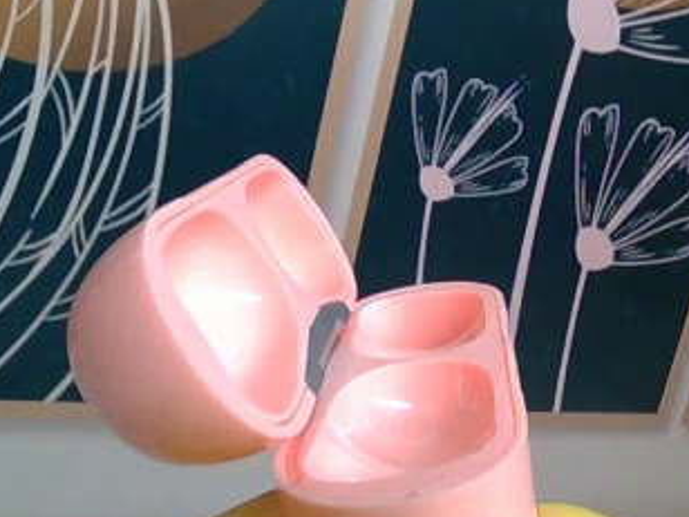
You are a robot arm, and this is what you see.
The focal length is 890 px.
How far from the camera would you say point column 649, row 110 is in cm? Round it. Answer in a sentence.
From the lens, point column 649, row 110 is about 64 centimeters away.
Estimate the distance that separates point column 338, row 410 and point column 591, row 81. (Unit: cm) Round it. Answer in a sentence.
distance from point column 338, row 410 to point column 591, row 81 is roughly 57 centimeters
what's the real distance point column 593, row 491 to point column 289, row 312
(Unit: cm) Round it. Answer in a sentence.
The direct distance between point column 593, row 491 and point column 289, row 312 works out to 70 centimeters.
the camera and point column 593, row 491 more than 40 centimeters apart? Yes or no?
Yes.
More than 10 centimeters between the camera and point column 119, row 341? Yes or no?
No.
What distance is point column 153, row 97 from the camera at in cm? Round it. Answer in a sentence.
The estimated depth of point column 153, row 97 from the camera is 51 centimeters.
